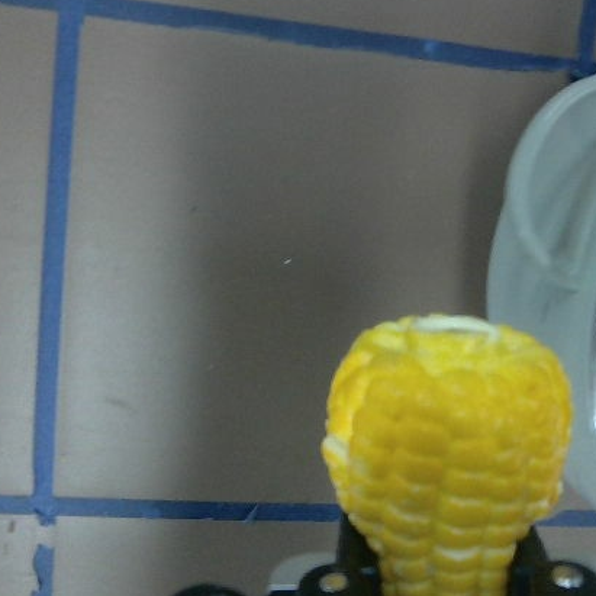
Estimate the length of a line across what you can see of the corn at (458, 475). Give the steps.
Physical size ~ 4.7 cm
Endpoints: (323, 457), (560, 490)
Size in pixels = sqrt((560 - 323)**2 + (490 - 457)**2) = 239 px
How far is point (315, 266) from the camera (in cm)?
33.9
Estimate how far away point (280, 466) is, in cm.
35.2
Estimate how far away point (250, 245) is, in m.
0.33
